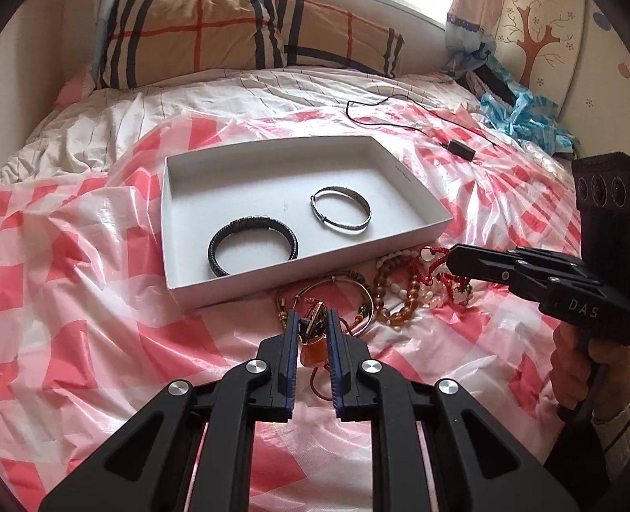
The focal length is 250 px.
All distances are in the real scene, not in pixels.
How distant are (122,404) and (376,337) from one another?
0.633ft

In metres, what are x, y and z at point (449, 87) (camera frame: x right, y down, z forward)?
(0.667, -0.823, 0.910)

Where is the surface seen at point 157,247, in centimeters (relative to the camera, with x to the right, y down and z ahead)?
(-14.7, -0.7, 20.5)

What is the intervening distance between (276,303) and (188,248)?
100 mm

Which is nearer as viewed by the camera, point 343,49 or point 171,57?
point 171,57

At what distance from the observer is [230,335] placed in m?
0.169

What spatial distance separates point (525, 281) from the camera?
108 mm

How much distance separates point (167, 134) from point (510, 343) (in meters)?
0.484

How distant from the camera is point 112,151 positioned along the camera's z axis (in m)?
0.320

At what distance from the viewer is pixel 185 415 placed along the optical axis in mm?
56

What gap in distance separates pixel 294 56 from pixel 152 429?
0.998m

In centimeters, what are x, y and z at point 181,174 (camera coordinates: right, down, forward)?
(-16.0, -9.8, 26.4)

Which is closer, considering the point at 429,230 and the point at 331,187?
the point at 429,230

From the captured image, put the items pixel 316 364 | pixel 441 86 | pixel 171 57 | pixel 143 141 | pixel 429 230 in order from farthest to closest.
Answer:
pixel 441 86, pixel 171 57, pixel 143 141, pixel 429 230, pixel 316 364

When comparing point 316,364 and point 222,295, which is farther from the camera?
point 222,295

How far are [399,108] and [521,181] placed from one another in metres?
0.369

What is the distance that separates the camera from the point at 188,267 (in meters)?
0.203

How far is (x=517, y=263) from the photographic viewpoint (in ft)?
0.380

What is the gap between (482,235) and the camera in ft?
0.907

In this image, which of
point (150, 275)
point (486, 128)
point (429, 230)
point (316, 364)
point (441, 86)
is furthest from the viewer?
point (441, 86)

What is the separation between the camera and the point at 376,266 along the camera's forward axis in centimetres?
23.7

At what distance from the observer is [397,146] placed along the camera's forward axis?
38.8 cm

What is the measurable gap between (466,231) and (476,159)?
13.69 inches
